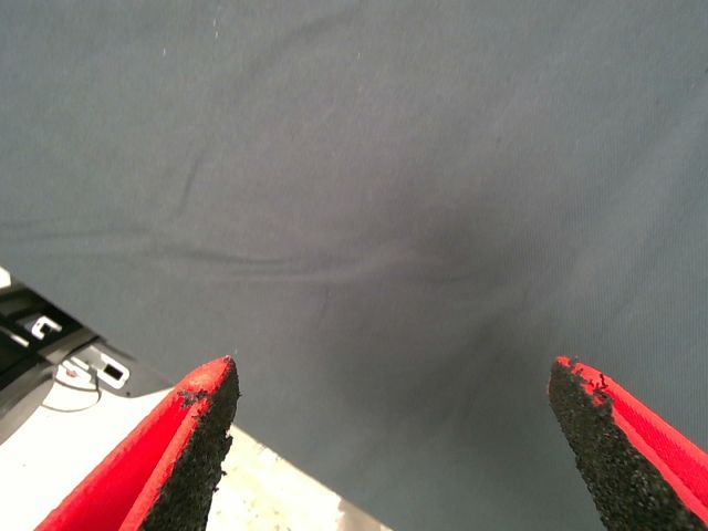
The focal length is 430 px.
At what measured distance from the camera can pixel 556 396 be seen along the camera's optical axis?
9.2 centimetres

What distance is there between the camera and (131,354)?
0.700 feet

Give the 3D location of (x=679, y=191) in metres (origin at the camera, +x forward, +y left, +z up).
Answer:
(0.168, -0.128, 0.033)

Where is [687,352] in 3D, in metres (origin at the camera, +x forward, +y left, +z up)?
(0.191, -0.149, -0.036)

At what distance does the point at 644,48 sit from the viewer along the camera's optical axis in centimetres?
15.3

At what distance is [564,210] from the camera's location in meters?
0.17

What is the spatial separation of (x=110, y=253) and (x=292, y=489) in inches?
62.10

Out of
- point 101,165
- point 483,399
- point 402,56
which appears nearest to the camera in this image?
point 402,56

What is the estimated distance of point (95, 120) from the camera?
176 mm

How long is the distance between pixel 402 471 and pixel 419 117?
6.92 inches

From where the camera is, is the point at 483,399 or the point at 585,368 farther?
the point at 483,399

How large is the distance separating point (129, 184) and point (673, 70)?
0.22 metres

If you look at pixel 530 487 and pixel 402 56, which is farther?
pixel 530 487

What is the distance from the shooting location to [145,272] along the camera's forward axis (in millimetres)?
198

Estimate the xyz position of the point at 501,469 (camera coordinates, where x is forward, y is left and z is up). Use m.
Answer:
(0.219, -0.074, -0.101)

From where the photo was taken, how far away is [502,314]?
191mm

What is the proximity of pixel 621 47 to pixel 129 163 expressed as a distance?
7.81 inches

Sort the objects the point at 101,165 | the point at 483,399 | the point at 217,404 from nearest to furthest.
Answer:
the point at 217,404, the point at 101,165, the point at 483,399

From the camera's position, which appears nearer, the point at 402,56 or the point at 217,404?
the point at 217,404

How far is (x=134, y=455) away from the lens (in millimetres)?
66

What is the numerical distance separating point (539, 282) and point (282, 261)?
0.11 metres

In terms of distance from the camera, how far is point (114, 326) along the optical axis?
0.685ft

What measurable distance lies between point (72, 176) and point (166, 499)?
173mm
